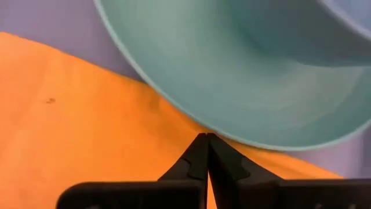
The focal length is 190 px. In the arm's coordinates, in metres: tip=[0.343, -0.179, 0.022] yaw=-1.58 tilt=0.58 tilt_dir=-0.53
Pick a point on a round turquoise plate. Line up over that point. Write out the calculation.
Round turquoise plate: pixel (243, 87)
Spot straight below the gripper: (192, 138)
Gap right in the picture: about 0.039 m
Gap up in the picture: about 0.037 m
Picture right, in the arm's axes = (cos(yaw), sin(yaw)) = (cos(-1.58), sin(-1.58)) = (-0.009, -1.000)
Picture up, in the arm's axes = (-sin(yaw), cos(yaw)) = (1.000, -0.009)
Move = gap right * picture right + gap up * picture up = 0.039 * (-0.009, -1.000) + 0.037 * (1.000, -0.009) = (0.037, -0.039) m
Target = tip + move = (0.343, -0.179) + (0.037, -0.039) = (0.380, -0.218) m
Length of the move = sqrt(0.037^2 + (-0.039)^2) = 0.054 m
Lined up to begin with (within 0.02 m)? 0.054 >= 0.02, so no
